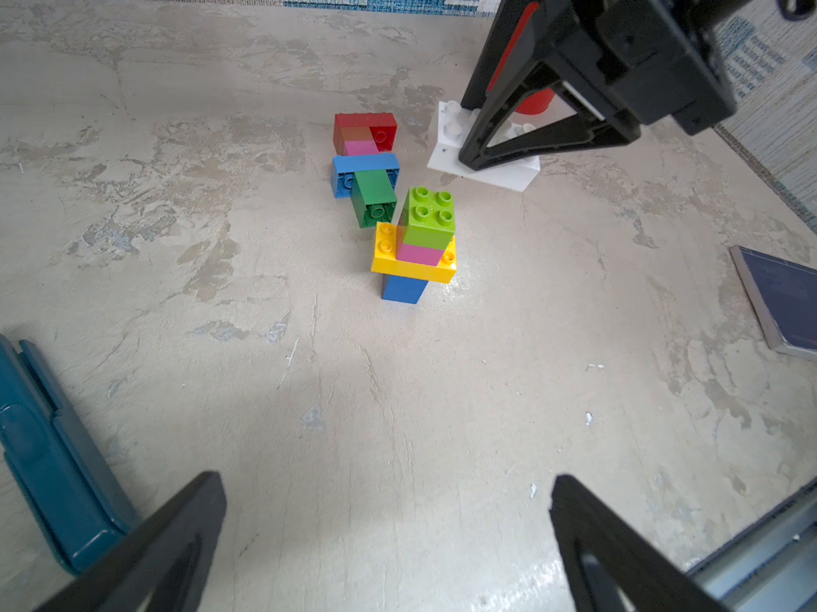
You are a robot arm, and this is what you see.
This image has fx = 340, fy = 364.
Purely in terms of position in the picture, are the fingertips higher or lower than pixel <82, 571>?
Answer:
Higher.
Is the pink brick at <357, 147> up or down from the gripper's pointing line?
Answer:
Up.
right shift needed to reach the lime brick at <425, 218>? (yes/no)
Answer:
Yes.
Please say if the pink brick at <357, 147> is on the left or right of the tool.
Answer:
Left.
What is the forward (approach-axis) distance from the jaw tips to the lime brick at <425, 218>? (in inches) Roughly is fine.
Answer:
6 in.
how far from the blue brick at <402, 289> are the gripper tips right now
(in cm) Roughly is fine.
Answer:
20 cm.
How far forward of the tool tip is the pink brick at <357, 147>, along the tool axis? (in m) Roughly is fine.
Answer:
0.30 m.
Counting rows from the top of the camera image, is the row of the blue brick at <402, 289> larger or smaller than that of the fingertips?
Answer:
Smaller.
